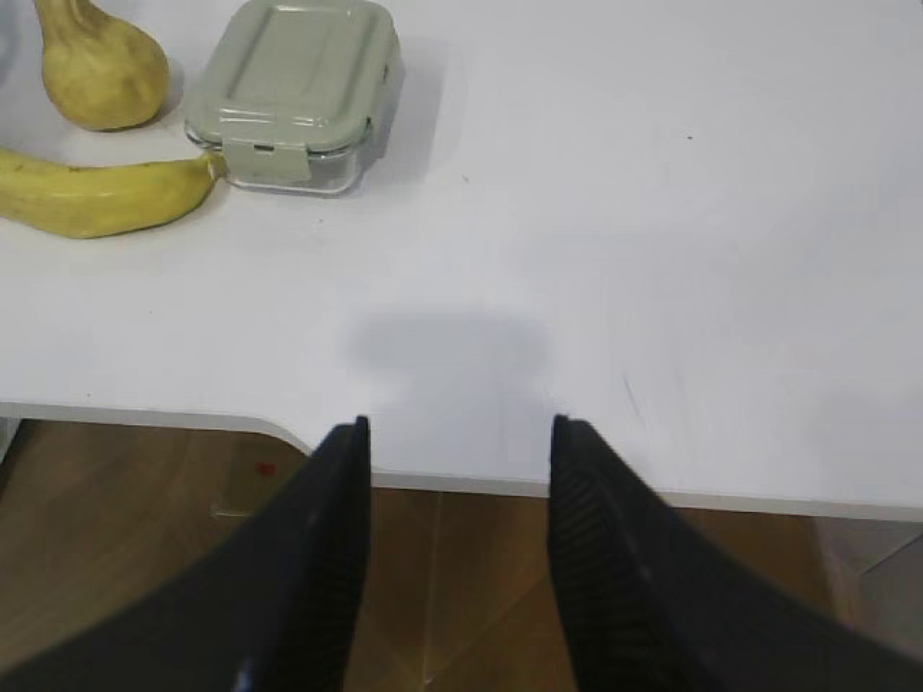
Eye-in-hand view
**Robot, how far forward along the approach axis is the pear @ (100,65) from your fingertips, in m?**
0.338 m

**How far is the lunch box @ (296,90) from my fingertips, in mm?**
302 mm

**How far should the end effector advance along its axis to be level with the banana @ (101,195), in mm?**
274 mm

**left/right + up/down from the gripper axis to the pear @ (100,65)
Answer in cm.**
19.8 cm to the left, 3.7 cm up

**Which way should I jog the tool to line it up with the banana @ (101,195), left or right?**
left

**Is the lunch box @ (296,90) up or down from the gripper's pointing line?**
up

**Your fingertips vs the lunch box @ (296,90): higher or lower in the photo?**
lower

